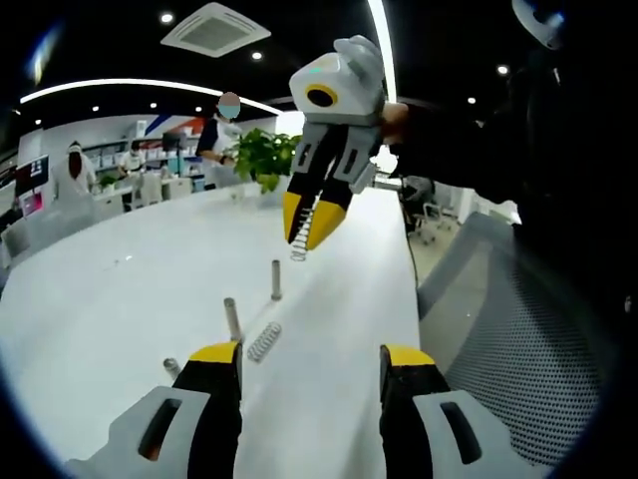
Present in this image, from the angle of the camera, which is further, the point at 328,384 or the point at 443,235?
the point at 443,235

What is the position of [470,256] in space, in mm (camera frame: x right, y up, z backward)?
(224, -15, -253)

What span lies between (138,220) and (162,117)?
14.408 ft

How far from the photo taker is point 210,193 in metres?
1.179

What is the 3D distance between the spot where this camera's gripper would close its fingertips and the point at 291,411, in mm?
87

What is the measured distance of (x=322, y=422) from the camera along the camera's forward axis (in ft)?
0.422

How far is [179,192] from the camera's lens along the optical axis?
94.45 inches

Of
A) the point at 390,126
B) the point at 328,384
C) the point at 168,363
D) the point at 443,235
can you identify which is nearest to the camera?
the point at 168,363

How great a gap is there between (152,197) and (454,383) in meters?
2.884

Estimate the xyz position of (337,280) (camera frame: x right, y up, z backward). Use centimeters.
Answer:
(3.2, -5.6, -34.6)

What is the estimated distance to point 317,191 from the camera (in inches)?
8.32

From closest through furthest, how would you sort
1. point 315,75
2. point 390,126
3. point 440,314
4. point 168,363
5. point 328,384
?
point 168,363 < point 315,75 < point 328,384 < point 390,126 < point 440,314

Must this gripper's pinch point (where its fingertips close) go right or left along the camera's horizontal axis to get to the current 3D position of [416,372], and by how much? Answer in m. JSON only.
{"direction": "right", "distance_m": 0.036}

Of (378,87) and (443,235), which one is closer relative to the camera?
(378,87)

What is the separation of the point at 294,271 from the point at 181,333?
21.4cm

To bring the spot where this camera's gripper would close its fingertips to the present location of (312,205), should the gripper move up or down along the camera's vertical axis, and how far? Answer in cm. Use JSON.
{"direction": "up", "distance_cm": 10.1}

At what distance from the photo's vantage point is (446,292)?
27.8 cm

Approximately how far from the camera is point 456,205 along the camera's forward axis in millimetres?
3881

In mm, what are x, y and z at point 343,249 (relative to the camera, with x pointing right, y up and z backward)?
(57, -7, -471)

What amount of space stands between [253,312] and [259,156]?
66.0 centimetres

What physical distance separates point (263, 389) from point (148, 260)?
1.236ft

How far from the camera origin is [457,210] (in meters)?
3.909

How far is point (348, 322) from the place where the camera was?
254 millimetres

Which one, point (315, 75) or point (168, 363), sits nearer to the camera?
point (168, 363)

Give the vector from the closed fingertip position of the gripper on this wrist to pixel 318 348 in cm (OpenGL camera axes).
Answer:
(-0.3, -5.2, -9.5)

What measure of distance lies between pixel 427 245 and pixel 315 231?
10.877 ft

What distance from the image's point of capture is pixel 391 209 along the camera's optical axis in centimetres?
101.5
